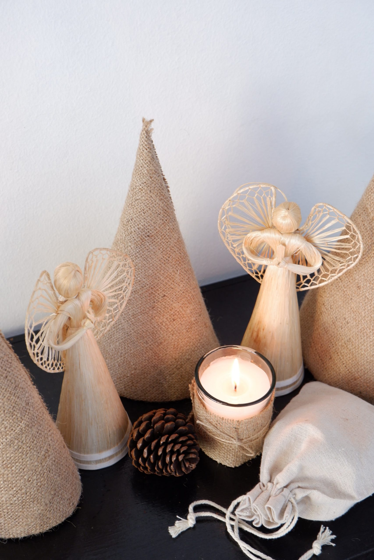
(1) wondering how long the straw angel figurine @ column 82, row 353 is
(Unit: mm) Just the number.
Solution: 141
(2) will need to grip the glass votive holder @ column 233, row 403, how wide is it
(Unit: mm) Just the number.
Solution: 57
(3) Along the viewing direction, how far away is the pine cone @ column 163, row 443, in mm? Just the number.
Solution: 498
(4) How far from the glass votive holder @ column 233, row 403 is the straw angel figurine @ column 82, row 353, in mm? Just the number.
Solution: 110
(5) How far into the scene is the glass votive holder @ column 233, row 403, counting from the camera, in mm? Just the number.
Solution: 497
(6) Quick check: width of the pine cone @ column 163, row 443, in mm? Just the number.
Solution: 52
